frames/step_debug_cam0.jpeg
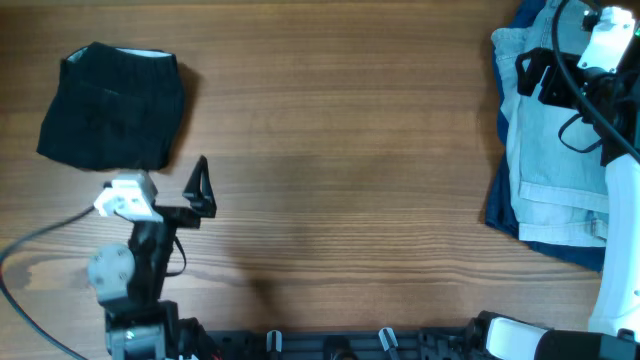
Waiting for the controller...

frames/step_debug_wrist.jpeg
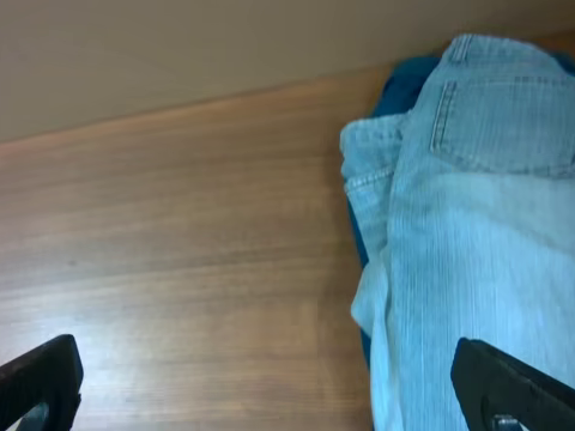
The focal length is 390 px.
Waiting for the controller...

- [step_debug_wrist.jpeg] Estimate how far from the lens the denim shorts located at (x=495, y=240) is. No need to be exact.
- 30 cm
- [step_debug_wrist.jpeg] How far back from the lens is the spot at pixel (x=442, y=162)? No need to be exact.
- 35 cm
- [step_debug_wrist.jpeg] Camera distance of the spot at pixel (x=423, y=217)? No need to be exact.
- 33 cm
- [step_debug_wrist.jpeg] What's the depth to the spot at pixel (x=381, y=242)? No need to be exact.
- 36 cm
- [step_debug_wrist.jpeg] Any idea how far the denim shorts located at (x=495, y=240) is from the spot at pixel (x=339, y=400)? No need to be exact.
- 19 cm
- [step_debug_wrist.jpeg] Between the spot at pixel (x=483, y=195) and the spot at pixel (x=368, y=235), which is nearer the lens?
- the spot at pixel (x=483, y=195)
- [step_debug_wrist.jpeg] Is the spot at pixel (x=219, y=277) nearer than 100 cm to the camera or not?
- yes
